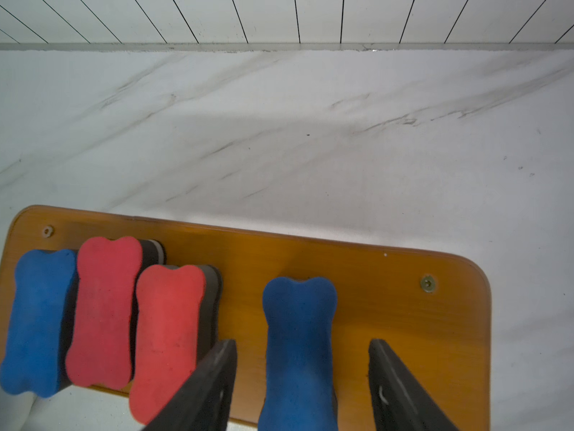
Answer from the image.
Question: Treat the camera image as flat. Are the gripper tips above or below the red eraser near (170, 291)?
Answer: Below.

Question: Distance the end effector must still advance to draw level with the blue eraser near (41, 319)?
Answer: About 2.8 centimeters.

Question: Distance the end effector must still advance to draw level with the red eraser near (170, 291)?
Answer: About 3.2 centimeters.

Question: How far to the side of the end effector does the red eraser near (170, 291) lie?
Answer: 6.8 centimeters to the left.

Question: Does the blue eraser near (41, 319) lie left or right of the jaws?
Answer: Left.

